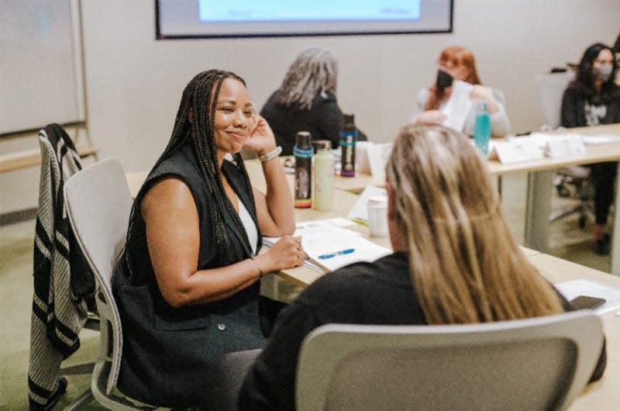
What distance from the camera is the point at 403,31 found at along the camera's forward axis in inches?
235

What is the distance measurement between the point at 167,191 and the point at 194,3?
11.6 feet

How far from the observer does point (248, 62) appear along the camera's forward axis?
5.39 m

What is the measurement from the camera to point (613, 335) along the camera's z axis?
61.5 inches

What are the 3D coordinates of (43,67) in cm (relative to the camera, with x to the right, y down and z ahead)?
(-158, -82, 456)

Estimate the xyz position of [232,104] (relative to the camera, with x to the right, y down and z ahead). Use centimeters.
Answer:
(-20, -26, 202)

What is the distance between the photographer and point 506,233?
1163mm

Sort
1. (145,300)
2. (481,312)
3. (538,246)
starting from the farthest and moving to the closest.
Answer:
1. (538,246)
2. (145,300)
3. (481,312)

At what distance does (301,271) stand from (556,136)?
2223 millimetres

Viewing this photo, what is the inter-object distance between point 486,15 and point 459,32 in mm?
329

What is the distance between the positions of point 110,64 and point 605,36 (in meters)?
4.75

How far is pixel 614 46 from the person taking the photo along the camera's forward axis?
6.65 meters

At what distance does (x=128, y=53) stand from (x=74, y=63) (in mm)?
353

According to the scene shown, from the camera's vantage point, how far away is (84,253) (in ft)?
5.61

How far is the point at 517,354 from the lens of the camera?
3.29 ft

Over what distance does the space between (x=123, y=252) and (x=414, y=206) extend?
105cm

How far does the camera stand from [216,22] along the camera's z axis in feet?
17.0

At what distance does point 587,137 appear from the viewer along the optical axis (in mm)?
3982

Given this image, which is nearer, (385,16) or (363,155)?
(363,155)

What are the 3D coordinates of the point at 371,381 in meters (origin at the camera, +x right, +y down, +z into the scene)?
(0.08, 0.23, 1.01)

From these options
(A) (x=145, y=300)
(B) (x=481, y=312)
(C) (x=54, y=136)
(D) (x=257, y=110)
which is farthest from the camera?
(D) (x=257, y=110)

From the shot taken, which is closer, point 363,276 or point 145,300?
point 363,276

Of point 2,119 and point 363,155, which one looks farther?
point 2,119
